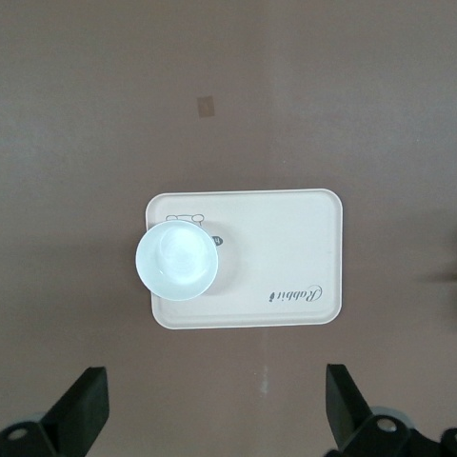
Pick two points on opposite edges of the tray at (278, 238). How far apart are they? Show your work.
Physical size ~ 21.9 cm
Edge pixels: (243, 192), (247, 326)
Size in the image = sqrt((247 - 243)**2 + (326 - 192)**2) = 134 px
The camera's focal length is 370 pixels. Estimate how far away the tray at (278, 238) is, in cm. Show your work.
Distance = focal length * physical size / size in the image = 370 * 21.9 / 134 = 60.5 cm
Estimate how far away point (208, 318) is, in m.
0.60
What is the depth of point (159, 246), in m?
0.57
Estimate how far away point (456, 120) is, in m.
0.56
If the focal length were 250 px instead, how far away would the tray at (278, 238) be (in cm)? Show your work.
Distance = focal length * physical size / size in the image = 250 * 21.9 / 134 = 40.9 cm
